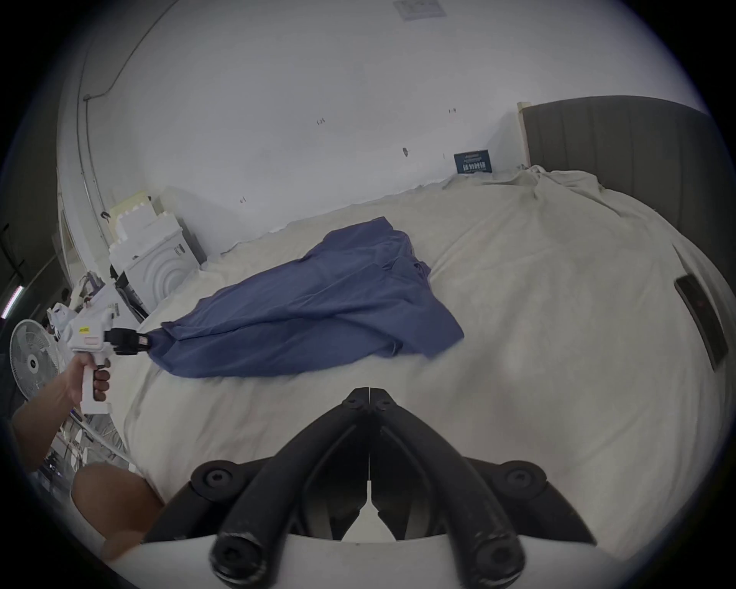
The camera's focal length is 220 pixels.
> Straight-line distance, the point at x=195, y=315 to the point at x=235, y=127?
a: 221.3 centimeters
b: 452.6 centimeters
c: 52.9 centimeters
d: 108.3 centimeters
d
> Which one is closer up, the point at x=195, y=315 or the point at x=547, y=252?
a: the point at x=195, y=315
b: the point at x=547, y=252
b
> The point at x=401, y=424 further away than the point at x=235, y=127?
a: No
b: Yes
a
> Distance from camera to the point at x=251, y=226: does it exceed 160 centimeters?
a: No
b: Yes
a
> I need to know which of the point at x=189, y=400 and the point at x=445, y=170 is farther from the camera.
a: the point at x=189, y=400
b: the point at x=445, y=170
b
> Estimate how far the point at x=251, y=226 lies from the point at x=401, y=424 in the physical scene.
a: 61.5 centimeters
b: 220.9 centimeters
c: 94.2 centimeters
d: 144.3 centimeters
d
